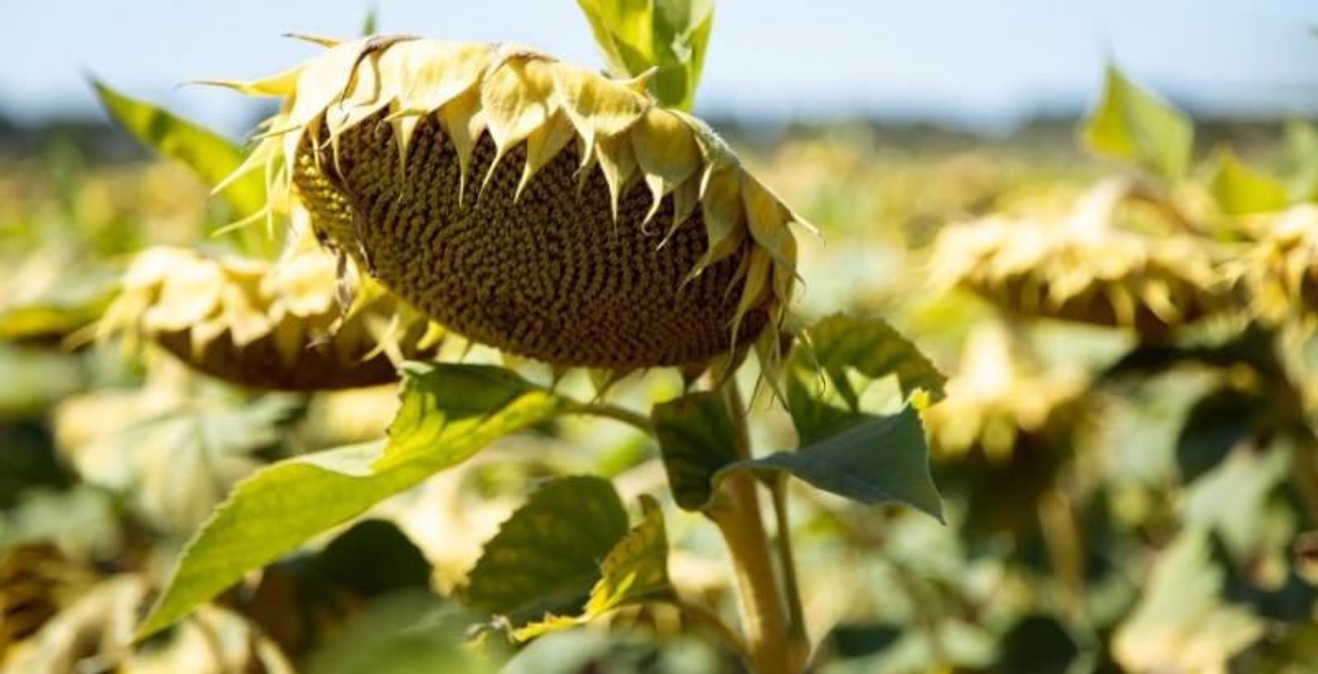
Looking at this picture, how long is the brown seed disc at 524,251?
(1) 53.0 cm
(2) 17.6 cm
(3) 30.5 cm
(2)
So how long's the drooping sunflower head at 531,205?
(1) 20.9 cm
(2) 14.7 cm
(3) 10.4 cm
(1)
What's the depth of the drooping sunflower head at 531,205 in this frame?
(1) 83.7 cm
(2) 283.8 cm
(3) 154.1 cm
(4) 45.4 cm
(1)
